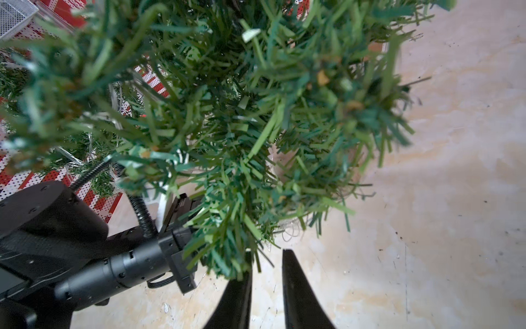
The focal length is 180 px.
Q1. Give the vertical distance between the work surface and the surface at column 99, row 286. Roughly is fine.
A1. about 0.14 m

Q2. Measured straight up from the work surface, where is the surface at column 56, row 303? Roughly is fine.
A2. about 0.16 m

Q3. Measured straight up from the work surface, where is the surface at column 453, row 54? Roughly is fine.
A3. about 0.00 m

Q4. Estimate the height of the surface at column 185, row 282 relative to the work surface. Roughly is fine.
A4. about 0.10 m

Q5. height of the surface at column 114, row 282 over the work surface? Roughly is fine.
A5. about 0.14 m

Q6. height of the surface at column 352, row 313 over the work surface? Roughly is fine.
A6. about 0.00 m

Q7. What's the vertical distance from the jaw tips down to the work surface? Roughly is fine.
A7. about 0.15 m

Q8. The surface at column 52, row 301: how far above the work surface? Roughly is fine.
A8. about 0.17 m

